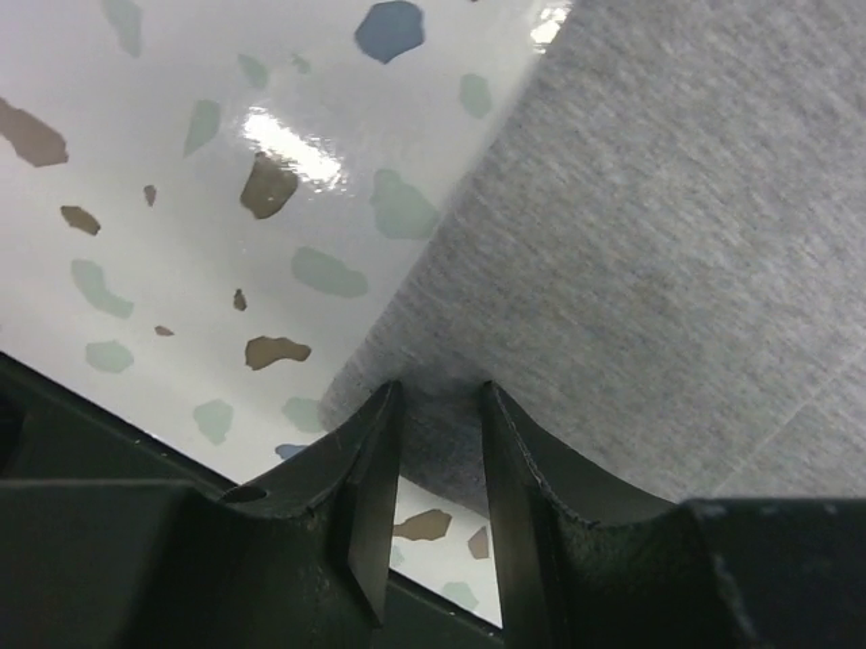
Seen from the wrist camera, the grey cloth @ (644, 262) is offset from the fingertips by 52 mm right.
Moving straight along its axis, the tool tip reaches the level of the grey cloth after 18 mm.
